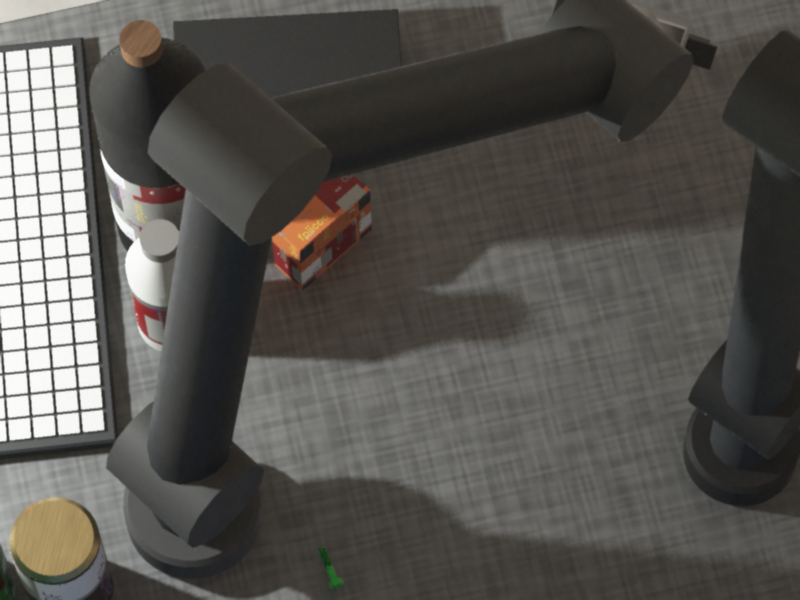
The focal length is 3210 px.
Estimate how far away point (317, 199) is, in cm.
250.4
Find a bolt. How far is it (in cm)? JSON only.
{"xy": [330, 569], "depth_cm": 245.3}
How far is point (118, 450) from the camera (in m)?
2.36
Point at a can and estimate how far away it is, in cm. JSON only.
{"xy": [60, 552], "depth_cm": 234.0}
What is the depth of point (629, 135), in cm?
228.7
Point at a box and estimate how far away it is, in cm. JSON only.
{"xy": [323, 230], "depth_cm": 249.3}
